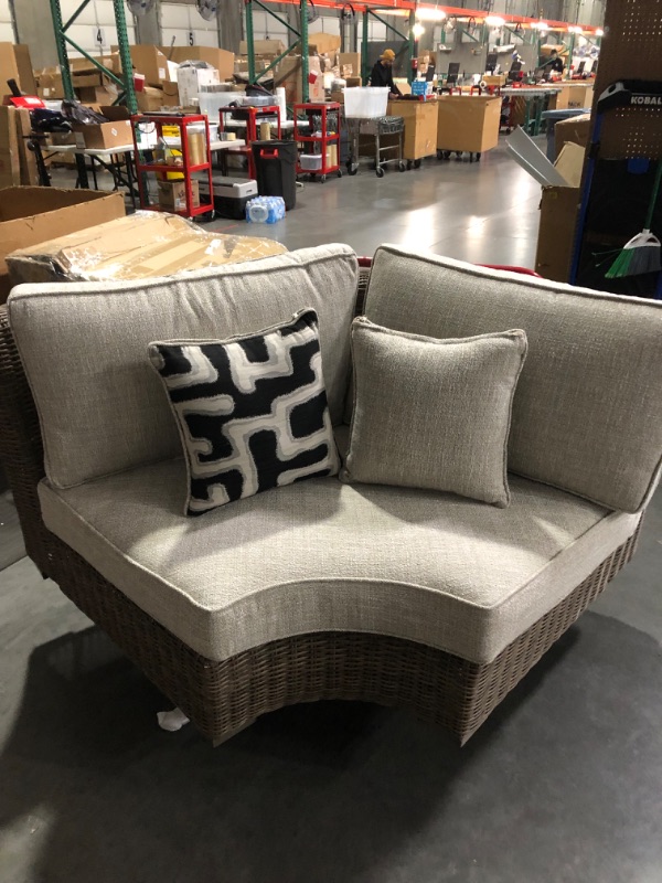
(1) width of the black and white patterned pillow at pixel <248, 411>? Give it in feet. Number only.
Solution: 1.4
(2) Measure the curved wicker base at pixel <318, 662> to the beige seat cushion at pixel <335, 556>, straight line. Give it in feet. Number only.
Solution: 0.9
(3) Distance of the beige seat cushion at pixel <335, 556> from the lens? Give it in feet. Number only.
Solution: 7.1
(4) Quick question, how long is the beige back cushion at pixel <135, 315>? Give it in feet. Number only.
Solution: 2.7
